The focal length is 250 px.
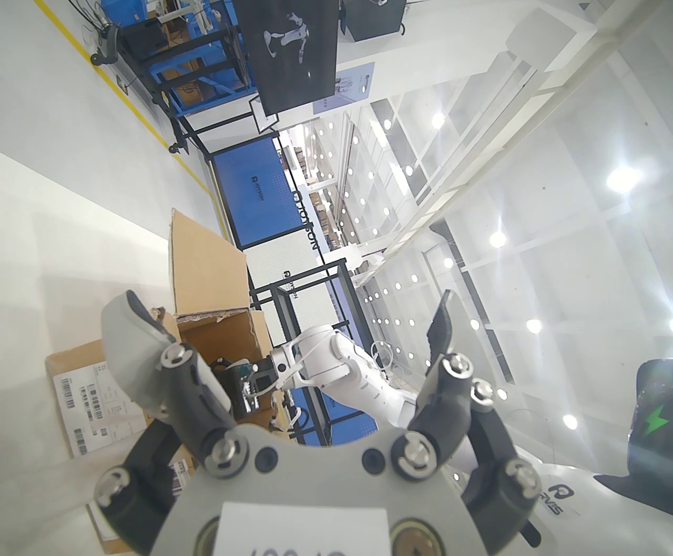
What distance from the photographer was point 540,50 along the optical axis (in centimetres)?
299.8

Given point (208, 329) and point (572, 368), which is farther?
point (572, 368)

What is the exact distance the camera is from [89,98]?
1.41 meters

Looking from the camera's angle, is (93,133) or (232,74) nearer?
(93,133)

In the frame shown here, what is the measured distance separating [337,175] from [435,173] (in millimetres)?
2000

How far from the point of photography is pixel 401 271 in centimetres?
623.4

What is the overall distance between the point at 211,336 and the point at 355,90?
4.06 m

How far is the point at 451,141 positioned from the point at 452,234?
1683mm

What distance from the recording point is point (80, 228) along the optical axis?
0.36 m

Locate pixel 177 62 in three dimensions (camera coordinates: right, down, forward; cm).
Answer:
(-134.6, -205.7, 220.2)

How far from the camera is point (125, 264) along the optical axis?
445mm

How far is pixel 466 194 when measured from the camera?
4.58 m

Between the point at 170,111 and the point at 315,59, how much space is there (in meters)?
1.54

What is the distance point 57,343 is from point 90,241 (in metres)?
0.18

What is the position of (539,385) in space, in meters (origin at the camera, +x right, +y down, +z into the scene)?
(3.850, 1.811, 4.221)

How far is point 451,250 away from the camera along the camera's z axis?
17.294ft

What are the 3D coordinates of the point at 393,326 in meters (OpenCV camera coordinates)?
(1.784, 1.081, 6.280)

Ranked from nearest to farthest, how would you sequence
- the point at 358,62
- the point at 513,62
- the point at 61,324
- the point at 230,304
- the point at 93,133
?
the point at 61,324 → the point at 230,304 → the point at 93,133 → the point at 358,62 → the point at 513,62

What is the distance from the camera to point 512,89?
3.71 meters

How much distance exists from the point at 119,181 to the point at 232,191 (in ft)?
7.13

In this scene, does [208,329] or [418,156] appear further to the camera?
[418,156]

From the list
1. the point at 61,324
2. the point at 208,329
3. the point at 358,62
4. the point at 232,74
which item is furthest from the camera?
the point at 358,62

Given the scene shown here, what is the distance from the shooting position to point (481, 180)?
4.39m
